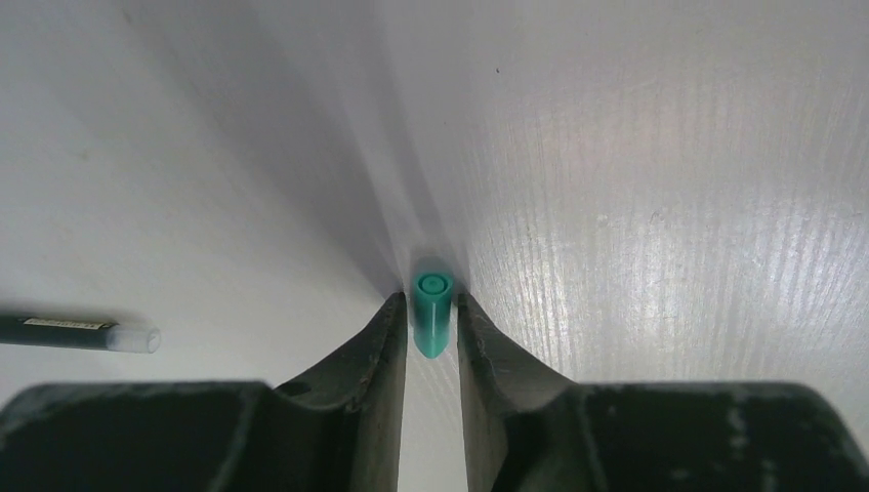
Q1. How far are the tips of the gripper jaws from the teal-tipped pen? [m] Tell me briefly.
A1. 0.012 m, roughly.

